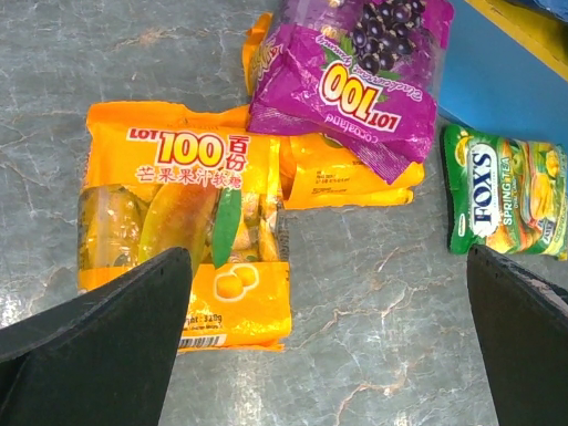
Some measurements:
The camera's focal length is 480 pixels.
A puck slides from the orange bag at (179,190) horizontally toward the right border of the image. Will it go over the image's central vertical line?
yes
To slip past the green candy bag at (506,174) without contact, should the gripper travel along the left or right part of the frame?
left
